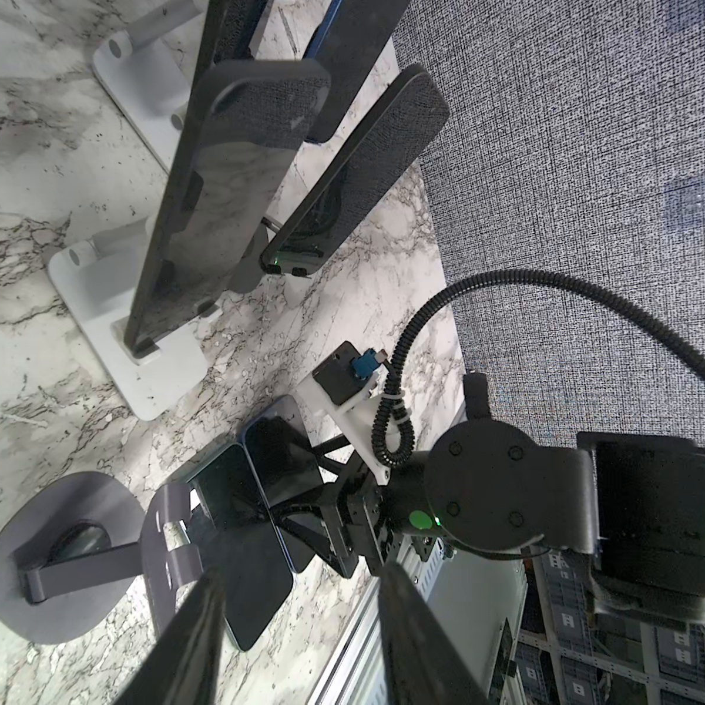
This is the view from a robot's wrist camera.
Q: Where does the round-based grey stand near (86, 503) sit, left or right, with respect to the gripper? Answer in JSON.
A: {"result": "left"}
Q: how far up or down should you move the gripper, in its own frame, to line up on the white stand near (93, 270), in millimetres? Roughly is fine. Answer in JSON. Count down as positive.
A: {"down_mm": -26}
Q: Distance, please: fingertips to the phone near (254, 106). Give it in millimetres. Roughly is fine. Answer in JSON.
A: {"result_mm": 134}
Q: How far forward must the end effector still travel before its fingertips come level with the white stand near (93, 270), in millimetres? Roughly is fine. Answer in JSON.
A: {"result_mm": 179}
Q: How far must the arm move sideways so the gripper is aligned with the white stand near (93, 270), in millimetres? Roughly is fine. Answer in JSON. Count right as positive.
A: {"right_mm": -124}
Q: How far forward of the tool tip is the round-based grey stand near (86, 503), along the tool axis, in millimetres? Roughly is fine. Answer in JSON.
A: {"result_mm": 116}
